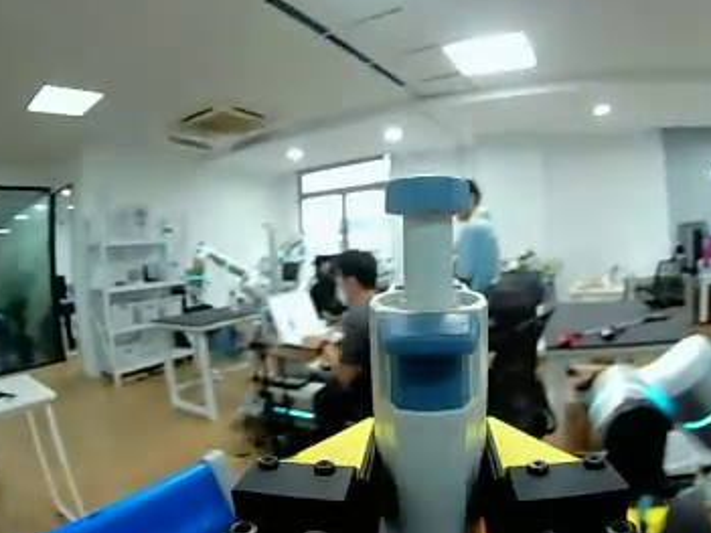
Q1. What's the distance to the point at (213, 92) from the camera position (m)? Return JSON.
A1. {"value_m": 3.37}

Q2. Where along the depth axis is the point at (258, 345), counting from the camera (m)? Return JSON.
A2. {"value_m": 2.19}

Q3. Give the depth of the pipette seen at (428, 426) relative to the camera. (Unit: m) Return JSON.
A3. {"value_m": 0.09}

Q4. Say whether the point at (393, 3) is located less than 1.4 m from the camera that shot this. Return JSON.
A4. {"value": false}

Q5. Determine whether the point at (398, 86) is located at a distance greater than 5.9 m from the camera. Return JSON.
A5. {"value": false}

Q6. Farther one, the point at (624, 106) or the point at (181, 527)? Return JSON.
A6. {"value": "point at (624, 106)"}

